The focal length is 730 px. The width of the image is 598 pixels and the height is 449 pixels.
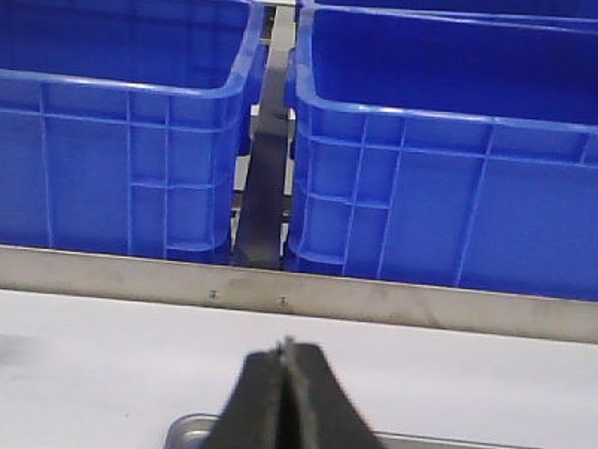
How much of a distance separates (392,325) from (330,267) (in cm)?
6.8

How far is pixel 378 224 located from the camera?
570 mm

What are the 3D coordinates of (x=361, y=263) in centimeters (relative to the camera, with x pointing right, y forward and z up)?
(5.0, 58.9, -3.1)

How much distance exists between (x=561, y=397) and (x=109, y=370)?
1.018ft

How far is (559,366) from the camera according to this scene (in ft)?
1.841

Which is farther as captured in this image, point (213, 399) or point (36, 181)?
point (36, 181)

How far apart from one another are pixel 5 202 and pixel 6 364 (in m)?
0.144

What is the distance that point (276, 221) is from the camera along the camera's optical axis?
65.2cm

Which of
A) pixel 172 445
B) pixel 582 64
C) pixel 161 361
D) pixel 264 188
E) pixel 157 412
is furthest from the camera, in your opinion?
pixel 582 64

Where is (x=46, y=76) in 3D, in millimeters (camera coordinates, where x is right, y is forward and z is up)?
(-182, 522, 106)

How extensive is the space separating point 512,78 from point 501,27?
0.058 metres

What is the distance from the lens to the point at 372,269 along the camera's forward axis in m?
0.592

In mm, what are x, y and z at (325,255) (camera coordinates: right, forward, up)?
(21, 587, -25)

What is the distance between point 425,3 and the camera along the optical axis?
1064 mm

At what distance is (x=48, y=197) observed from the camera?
1.861ft

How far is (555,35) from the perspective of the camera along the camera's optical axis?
78.3cm

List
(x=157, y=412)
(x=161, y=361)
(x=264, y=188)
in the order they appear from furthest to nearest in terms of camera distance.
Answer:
(x=264, y=188) > (x=161, y=361) > (x=157, y=412)

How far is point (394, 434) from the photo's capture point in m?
0.453

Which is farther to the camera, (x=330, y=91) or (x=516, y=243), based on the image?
(x=330, y=91)

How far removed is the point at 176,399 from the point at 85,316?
0.127m

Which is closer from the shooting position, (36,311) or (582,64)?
(36,311)

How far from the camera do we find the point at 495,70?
806 millimetres

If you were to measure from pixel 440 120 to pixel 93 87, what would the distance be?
0.815 feet
